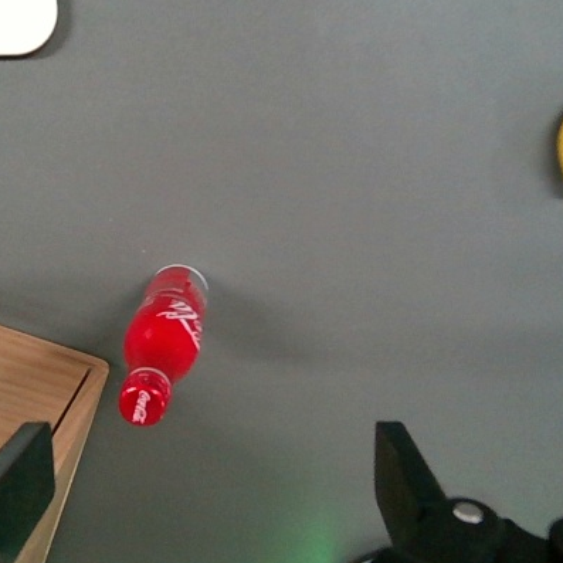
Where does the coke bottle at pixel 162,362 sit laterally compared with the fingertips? Left: 4.3 centimetres.
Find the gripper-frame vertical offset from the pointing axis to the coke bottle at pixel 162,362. Down: 4.9 centimetres.
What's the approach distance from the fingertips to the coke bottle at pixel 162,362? About 19.6 centimetres.
